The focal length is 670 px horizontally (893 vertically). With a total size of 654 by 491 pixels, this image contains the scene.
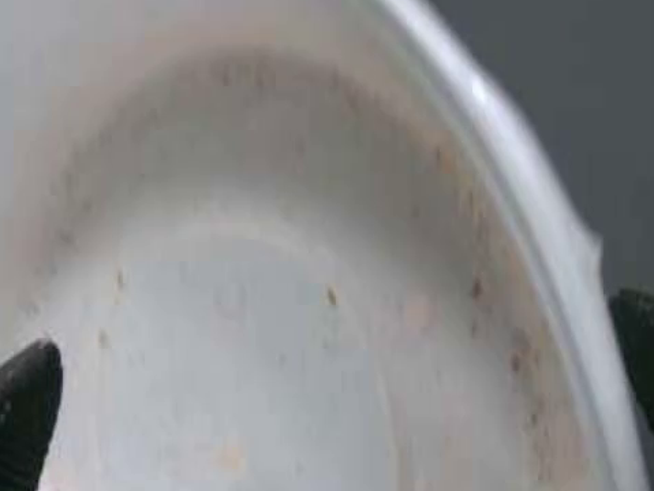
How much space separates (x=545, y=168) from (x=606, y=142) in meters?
0.016

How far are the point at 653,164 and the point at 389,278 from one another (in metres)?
0.075

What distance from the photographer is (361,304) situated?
213mm

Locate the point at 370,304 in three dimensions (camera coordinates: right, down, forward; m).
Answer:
(0.013, 0.014, 0.212)

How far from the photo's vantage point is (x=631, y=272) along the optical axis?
7.31 inches

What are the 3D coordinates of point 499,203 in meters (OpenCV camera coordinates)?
(0.047, -0.008, 0.190)

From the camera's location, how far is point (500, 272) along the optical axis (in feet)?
0.639

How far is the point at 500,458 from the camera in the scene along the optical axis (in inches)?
7.83

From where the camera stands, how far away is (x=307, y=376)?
0.215 meters

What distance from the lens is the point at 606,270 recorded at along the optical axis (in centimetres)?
18.8

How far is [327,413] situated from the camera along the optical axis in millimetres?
216

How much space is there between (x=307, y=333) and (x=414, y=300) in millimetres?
35

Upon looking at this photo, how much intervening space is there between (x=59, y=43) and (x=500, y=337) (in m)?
0.146

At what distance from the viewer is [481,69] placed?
19.6cm

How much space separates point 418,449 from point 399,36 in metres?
0.095

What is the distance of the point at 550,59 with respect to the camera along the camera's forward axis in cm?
19.0

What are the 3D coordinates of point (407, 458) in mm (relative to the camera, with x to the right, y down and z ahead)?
(25, 51, 213)
